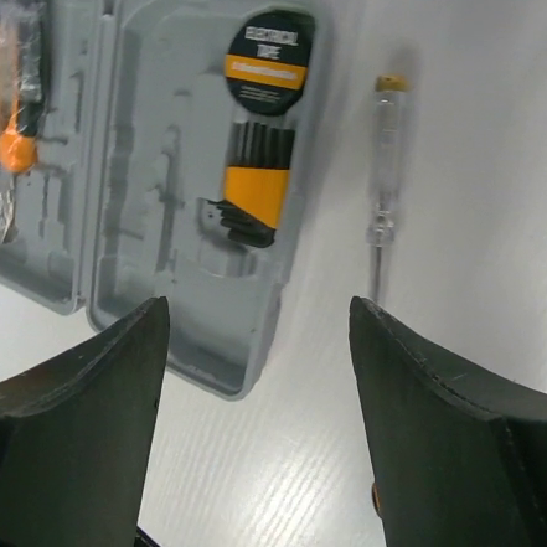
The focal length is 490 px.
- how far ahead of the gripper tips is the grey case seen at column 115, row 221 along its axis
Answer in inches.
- 5.0 inches.
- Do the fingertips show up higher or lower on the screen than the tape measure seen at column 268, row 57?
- Lower.
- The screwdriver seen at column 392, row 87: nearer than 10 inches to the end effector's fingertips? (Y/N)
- Y.
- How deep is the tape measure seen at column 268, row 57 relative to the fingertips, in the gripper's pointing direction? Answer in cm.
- 13.2 centimetres.
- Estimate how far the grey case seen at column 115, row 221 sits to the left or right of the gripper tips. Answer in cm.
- 9.2 centimetres left.
